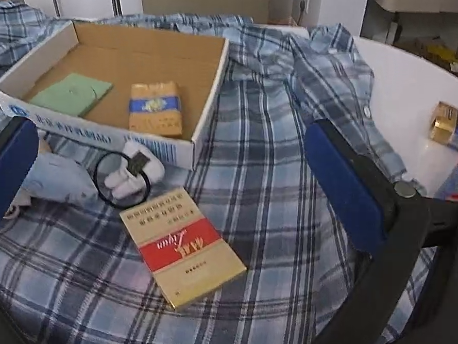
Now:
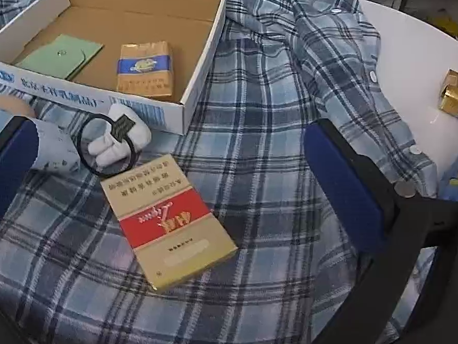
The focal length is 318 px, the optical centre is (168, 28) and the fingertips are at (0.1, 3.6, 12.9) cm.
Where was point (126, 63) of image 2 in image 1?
[137, 102]
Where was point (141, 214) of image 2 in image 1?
[159, 241]
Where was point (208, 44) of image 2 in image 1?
[214, 85]
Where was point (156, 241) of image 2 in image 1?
[174, 264]
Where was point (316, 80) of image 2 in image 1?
[314, 118]
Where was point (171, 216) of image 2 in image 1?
[186, 242]
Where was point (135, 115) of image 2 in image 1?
[149, 152]
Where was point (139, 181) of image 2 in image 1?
[155, 211]
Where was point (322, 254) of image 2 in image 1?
[322, 272]
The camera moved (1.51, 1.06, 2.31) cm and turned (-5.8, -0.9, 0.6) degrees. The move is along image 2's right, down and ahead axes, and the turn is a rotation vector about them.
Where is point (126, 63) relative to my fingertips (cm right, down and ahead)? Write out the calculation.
Same point in image 1: (137, 102)
Lens distortion: small
Without the rotation = (137, 102) rotated by (5.8, 0.9, -0.6) degrees = (143, 69)
Disparity in x = 143 − 126 = 17 px
Pixels from centre = 143 − 168 = -25 px
Depth = (focal length × move right − pixels from centre × move ahead) ÷ disparity = (318 × 1.51 − (-25) × 2.31) ÷ 17 = (480.18 − (-57.75)) ÷ 17 = 537.93 ÷ 17 = 31.6 cm
Right of the camera = (x − centre x) × depth ÷ focal length = (126 − 168) × 31.6 ÷ 318 = -4.2 cm
Down from the camera = (y − centre y) × depth ÷ focal length = (63 − 28) × 31.6 ÷ 318 = 3.5 cm
From the fingertips = (right, down, depth) − fingertips = (-4.2, 3.5, 31.6) − (0.1, 3.6, 12.9) = (-4.3, -0.1, 18.7) cm
Between the fingers? no
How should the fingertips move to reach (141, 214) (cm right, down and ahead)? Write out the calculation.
Same point in image 1: (159, 241)
Lens distortion: too large to triangulate
Estimated depth ≈ 17.7 cm
Right of the camera ≈ -1.7 cm
Down from the camera ≈ 11.9 cm
From the fingertips = (right, down, depth) − fingertips = (-1.7, 11.9, 17.7) − (0.1, 3.6, 12.9) = (-1.8, 8.3, 4.8) cm
Between the fingers? no
